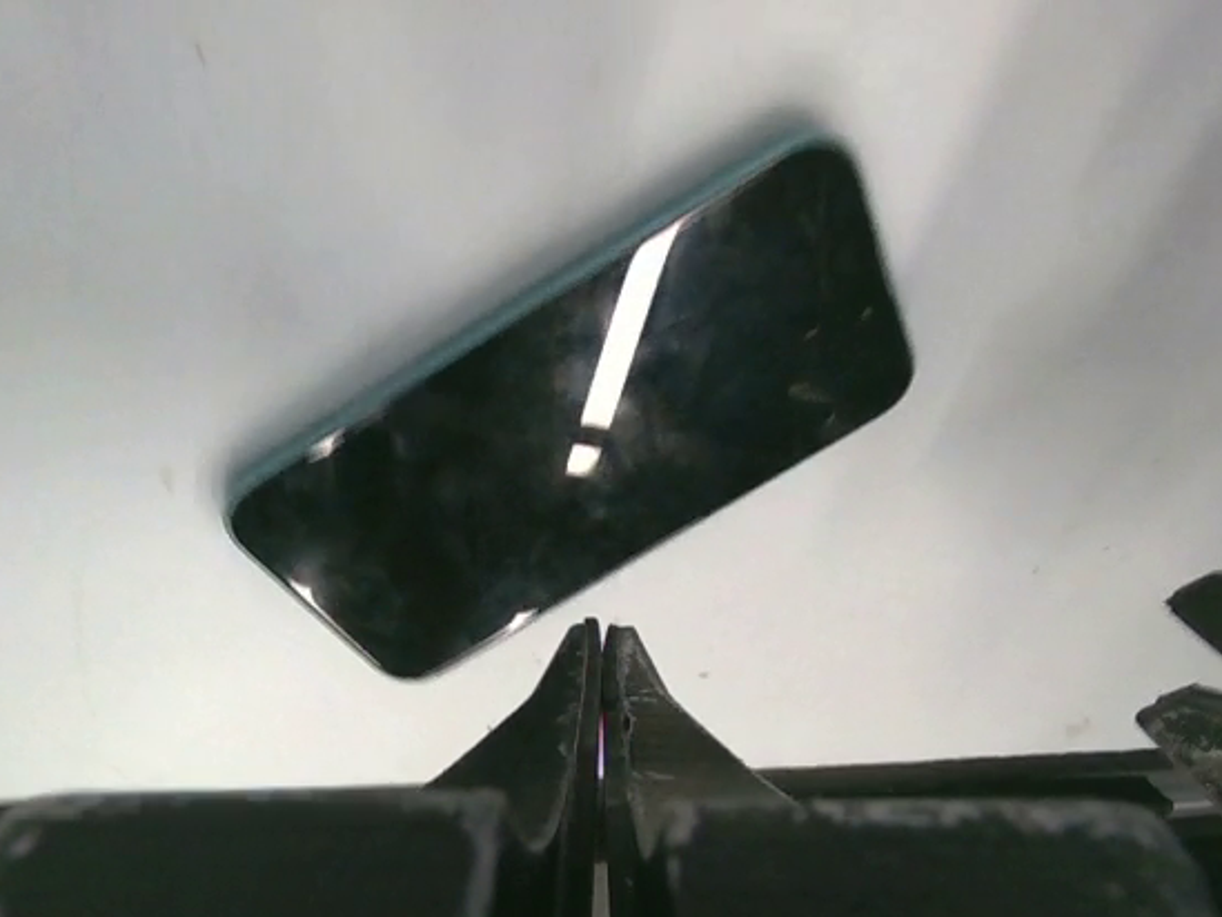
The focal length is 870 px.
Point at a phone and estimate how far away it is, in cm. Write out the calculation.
Location: (708, 355)
Opposite edges: (297, 595), (878, 253)
Size in the image = sqrt((878 - 297)^2 + (595 - 253)^2) = 674 px
Physical size: about 14.6 cm
Distance = focal length * physical size / size in the image = 870 * 14.6 / 674 = 18.8 cm
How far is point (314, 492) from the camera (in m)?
0.179
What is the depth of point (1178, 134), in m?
0.200
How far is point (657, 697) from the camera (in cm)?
10.8
